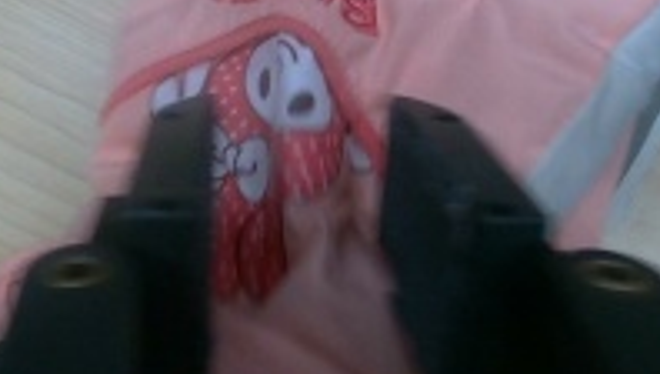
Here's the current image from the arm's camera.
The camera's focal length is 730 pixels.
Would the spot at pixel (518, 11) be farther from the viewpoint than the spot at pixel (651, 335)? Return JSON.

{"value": true}

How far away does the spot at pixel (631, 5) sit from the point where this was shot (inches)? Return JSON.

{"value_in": 4.9}

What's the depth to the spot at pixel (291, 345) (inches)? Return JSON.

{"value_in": 4.3}

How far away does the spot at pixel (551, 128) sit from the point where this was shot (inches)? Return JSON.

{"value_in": 4.7}

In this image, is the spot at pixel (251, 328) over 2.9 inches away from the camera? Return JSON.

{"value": true}

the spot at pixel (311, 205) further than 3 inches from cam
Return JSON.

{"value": true}

